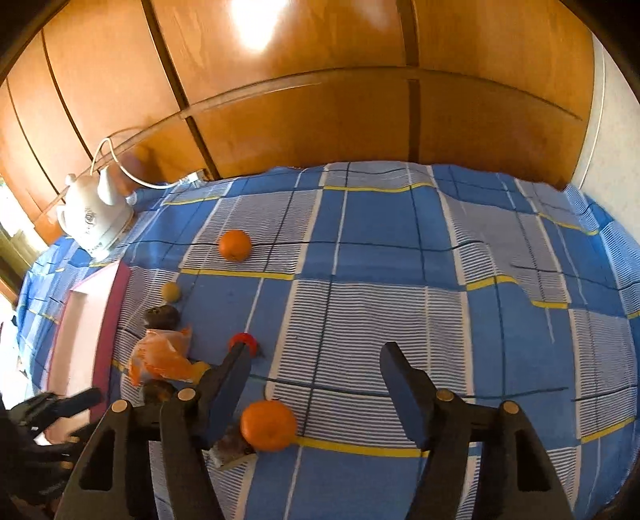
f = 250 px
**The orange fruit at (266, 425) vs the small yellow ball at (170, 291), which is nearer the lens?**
orange fruit

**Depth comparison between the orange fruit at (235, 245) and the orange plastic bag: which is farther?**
orange fruit

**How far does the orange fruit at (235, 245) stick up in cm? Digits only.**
3.1

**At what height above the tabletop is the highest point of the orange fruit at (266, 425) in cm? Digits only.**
3.5

